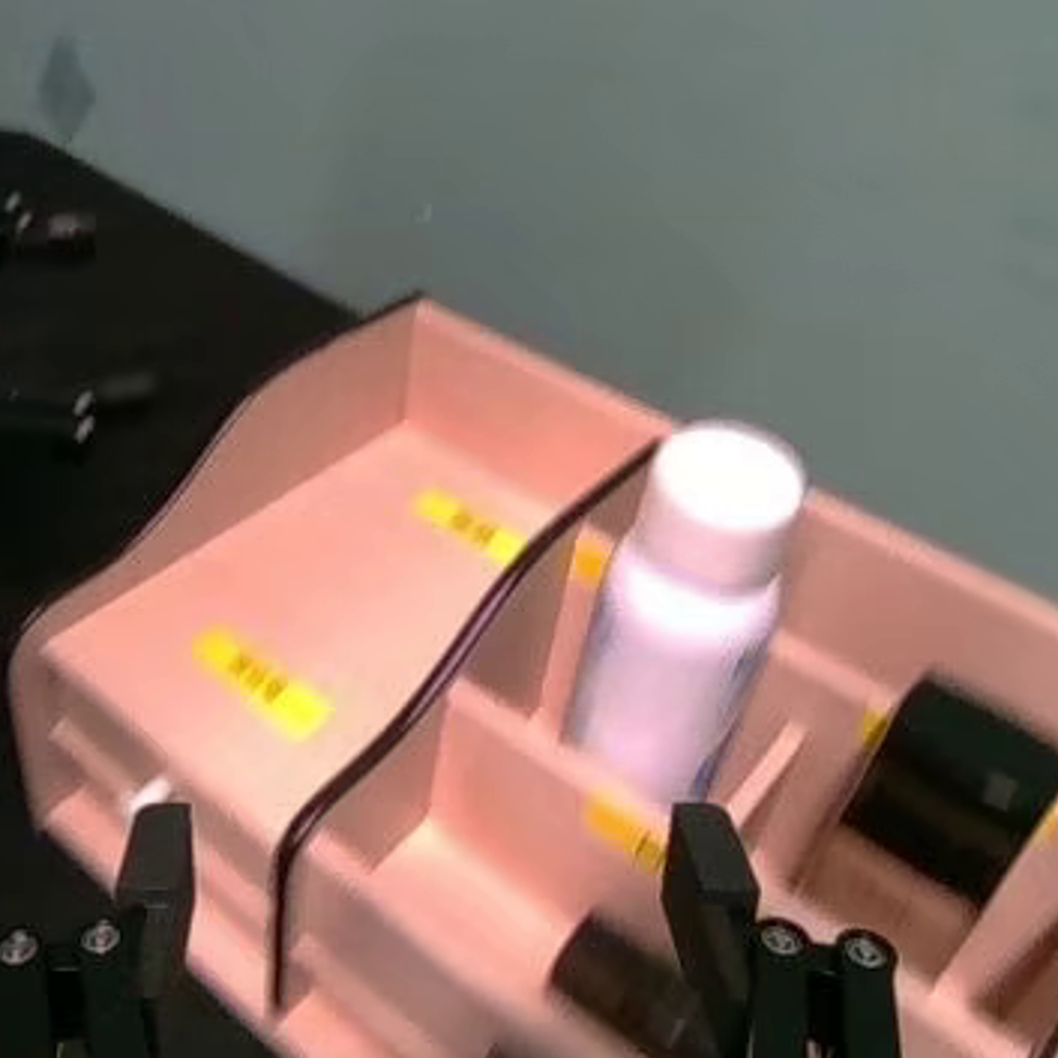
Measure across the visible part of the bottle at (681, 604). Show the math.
Real span ~ 4.1 cm
Endpoints: (607, 575), (769, 640)
Span in pixels = sqrt((769 - 607)**2 + (640 - 575)**2) = 175 px
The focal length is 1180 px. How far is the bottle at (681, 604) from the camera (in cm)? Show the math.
Depth = focal length * real span / span in pixels = 1180 * 4.1 / 175 = 27.6 cm
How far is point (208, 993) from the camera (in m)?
0.357
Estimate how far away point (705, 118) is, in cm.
50.6
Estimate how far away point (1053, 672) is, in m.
0.326
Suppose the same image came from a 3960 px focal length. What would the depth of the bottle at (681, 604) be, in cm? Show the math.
Depth = focal length * real span / span in pixels = 3960 * 4.1 / 175 = 92.8 cm
